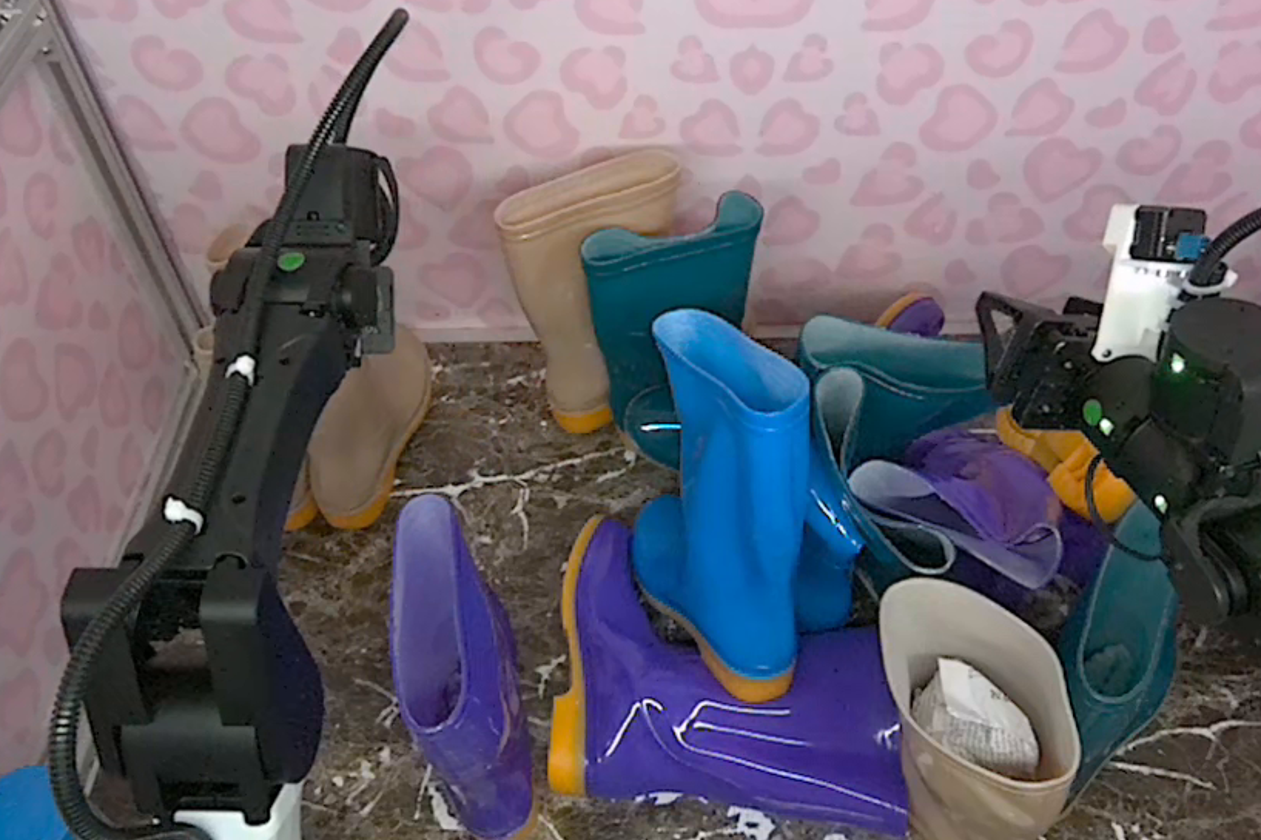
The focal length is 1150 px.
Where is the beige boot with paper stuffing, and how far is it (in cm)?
(984, 680), 74.8 cm
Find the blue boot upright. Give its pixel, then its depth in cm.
(748, 554), 81.0 cm
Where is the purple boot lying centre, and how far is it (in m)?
(637, 717), 0.877 m
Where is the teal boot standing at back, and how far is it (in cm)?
(635, 278), 94.2 cm
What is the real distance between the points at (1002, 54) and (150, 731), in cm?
86.8
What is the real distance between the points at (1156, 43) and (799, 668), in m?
0.64
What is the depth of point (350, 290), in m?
0.68
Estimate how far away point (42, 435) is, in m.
1.01
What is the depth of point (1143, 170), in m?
1.12
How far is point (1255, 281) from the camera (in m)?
1.23
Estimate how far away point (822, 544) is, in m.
0.84
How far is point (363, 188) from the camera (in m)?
0.75
